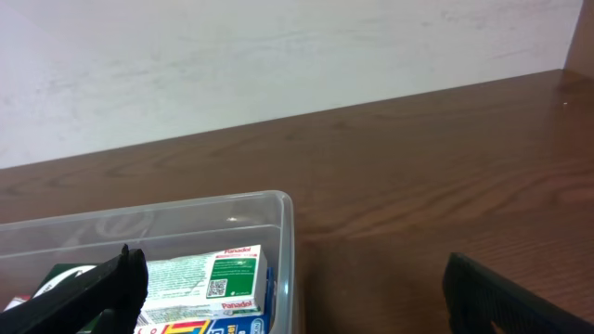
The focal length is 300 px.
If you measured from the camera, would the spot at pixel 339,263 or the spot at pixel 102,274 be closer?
the spot at pixel 102,274
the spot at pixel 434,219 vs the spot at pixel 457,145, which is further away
the spot at pixel 457,145
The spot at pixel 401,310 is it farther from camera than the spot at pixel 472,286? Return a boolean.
true
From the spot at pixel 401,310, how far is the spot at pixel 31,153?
76.0 centimeters
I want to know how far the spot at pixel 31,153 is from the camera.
62.7 centimeters
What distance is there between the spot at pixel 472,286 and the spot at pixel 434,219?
25.8 centimeters
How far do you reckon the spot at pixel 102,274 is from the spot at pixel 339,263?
24.4 centimeters
